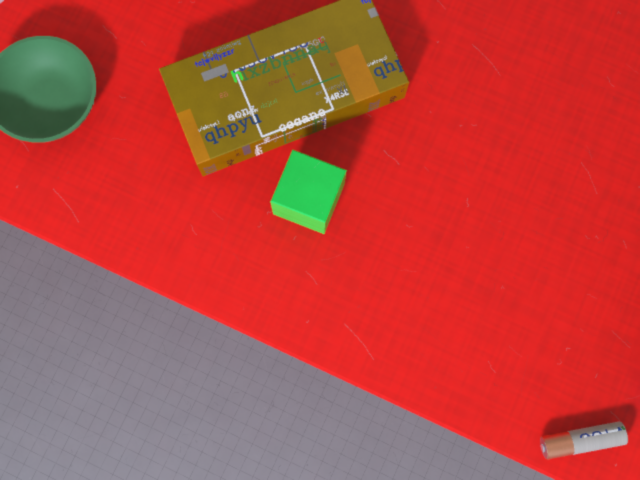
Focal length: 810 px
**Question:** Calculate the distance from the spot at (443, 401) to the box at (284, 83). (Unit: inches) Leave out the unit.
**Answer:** 11.5

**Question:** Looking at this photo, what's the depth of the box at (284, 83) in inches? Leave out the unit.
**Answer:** 26.3

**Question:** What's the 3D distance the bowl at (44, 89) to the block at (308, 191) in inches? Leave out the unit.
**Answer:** 10.0

